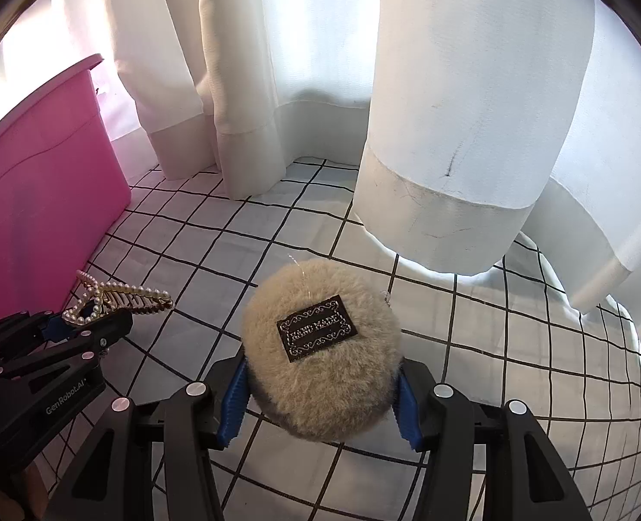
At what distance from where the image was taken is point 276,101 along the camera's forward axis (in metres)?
0.200

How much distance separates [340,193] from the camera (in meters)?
0.231

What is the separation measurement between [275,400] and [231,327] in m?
0.091

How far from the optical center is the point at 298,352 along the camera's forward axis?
8.5 centimetres

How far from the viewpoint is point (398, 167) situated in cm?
15.0

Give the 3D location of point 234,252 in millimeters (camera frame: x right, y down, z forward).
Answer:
(-66, -7, 198)

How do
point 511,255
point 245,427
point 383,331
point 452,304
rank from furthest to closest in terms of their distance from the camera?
point 511,255, point 452,304, point 245,427, point 383,331

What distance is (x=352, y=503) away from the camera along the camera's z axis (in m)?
0.097

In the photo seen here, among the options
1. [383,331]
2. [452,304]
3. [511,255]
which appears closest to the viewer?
[383,331]

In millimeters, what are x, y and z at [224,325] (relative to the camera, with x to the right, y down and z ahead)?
(-63, 42, 163)

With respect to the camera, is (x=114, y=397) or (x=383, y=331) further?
(x=114, y=397)

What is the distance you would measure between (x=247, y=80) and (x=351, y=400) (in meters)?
0.191

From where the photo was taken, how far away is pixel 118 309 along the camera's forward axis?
5.29 inches

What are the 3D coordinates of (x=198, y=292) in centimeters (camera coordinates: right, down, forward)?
(-8.9, 2.2, 17.9)

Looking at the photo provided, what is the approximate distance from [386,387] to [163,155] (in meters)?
0.307

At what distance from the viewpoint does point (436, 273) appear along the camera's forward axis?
0.181 m

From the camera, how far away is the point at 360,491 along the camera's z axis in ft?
0.333

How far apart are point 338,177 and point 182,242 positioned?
0.156m

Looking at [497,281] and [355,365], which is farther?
[497,281]

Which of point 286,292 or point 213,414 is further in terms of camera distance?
point 286,292

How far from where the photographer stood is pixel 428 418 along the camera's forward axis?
0.063m

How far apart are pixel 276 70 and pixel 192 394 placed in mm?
235

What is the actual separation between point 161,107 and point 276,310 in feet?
0.843
